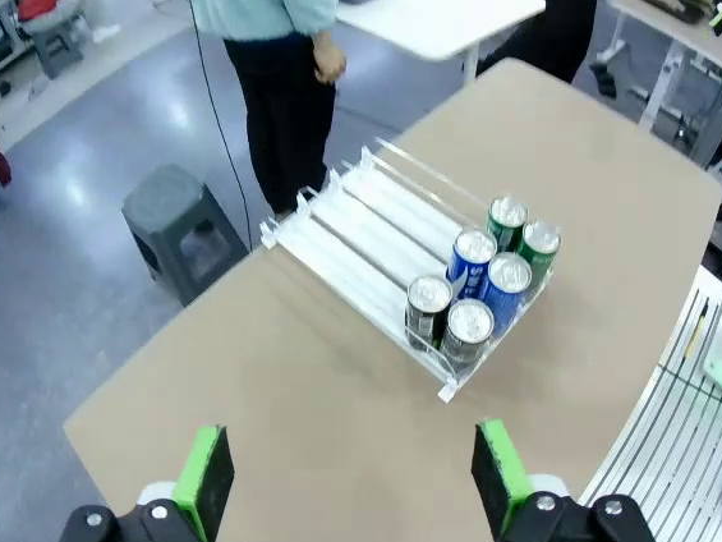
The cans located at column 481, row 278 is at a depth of 54.4 cm.
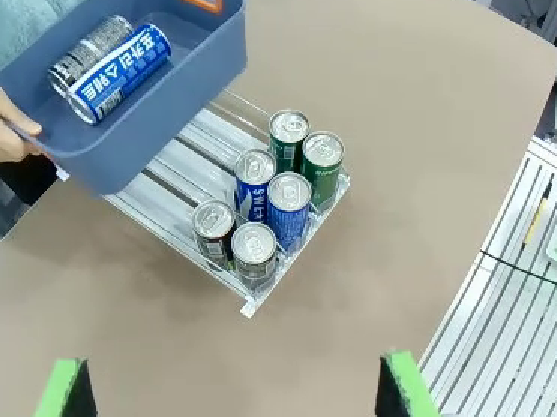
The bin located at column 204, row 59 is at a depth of 58.7 cm.
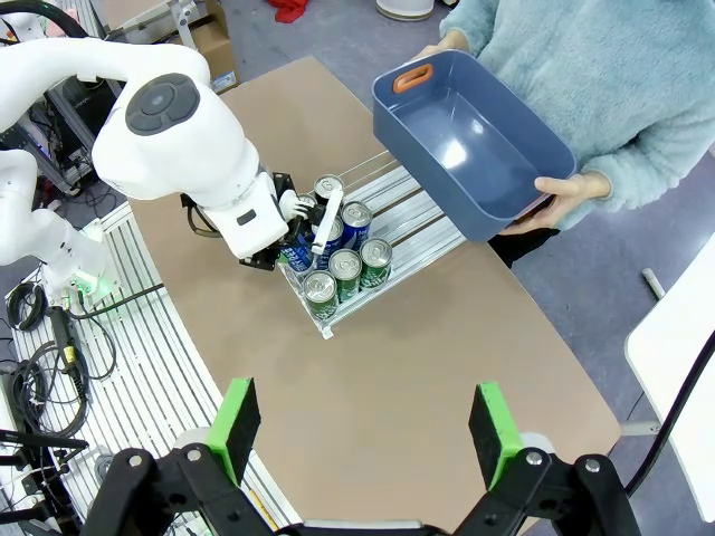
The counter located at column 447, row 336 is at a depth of 72.1 cm.
